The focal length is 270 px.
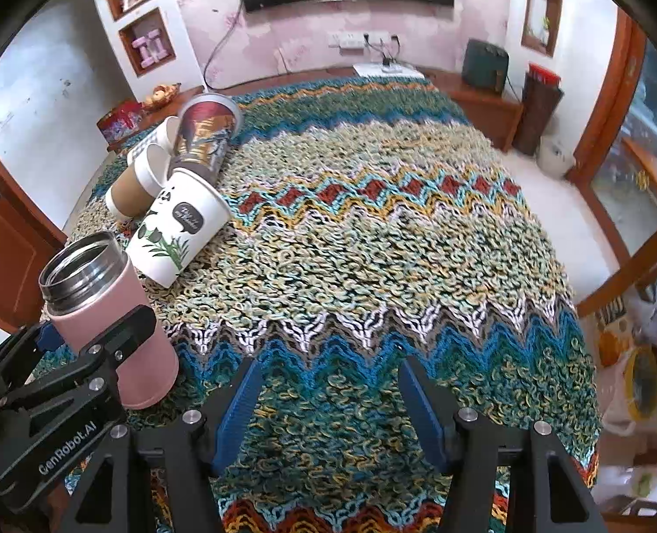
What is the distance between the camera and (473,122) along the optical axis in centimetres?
115.3

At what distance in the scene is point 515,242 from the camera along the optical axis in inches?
8.10

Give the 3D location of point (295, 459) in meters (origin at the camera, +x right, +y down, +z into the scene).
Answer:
(-0.021, 0.121, 0.139)

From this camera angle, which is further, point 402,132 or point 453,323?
point 402,132

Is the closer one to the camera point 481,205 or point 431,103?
point 481,205

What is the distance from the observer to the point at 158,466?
5.1cm

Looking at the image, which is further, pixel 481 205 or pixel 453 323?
pixel 481 205

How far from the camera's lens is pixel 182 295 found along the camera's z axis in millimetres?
208

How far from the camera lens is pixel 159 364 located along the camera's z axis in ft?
0.45

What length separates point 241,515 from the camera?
0.12m

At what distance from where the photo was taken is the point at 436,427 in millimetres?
62

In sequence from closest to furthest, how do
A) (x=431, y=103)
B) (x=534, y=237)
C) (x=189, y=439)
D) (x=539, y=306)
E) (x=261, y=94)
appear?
(x=189, y=439)
(x=539, y=306)
(x=534, y=237)
(x=431, y=103)
(x=261, y=94)

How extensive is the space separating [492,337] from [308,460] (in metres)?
0.15

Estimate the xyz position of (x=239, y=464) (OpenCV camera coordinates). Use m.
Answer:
(-0.060, 0.129, 0.137)

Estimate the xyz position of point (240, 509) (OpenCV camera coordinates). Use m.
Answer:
(-0.060, 0.161, 0.119)

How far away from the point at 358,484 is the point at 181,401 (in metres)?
0.14

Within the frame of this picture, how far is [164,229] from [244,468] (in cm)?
18.1

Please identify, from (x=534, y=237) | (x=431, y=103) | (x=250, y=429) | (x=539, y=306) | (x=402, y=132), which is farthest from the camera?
(x=431, y=103)

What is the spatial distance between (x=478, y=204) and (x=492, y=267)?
0.07 metres

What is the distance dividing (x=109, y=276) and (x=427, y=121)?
38.0cm

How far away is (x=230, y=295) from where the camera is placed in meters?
0.20

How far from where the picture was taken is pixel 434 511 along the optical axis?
4.26 inches

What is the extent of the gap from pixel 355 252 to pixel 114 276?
167 mm
